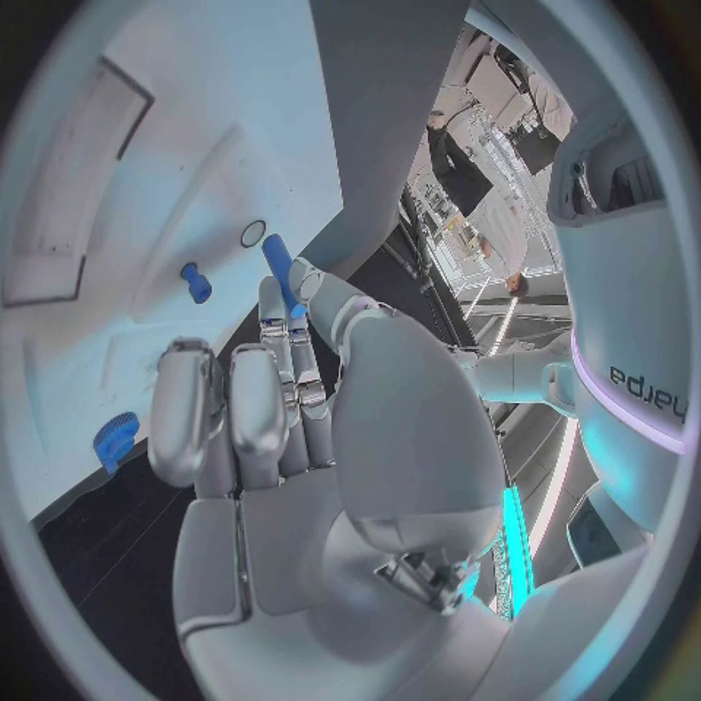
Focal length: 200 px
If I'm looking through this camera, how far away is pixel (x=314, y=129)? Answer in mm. 99 millimeters
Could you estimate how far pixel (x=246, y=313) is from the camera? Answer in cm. 23.0 centimeters
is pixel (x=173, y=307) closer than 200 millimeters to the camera yes
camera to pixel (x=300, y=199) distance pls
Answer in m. 0.150 meters
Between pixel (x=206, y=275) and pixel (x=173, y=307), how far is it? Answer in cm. 3.2 centimeters
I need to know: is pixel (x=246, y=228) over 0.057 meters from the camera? yes
